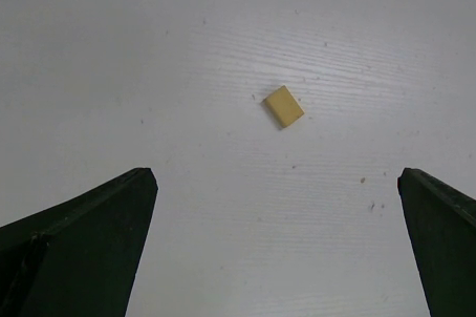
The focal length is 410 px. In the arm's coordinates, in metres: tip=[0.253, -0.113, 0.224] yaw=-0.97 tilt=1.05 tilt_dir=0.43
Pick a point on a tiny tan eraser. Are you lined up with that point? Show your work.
Tiny tan eraser: at (283, 106)
Spot straight below the gripper: (215, 184)
Error right in the image ~ 0.058 m
Error up in the image ~ 0.068 m
Image right, in the arm's axes = (cos(yaw), sin(yaw)) = (cos(-0.97), sin(-0.97)) = (0.565, -0.825)
Image up, in the arm's axes = (-sin(yaw), cos(yaw)) = (0.825, 0.565)
Move = error right * image right + error up * image up = 0.058 * (0.565, -0.825) + 0.068 * (0.825, 0.565) = (0.089, -0.009) m
Goal = tip + move = (0.253, -0.113) + (0.089, -0.009) = (0.342, -0.122) m
Length of the move = sqrt(0.089**2 + (-0.009)**2) = 0.089 m
Lined up (within 0.02 m)? 0.089 >= 0.02, so no
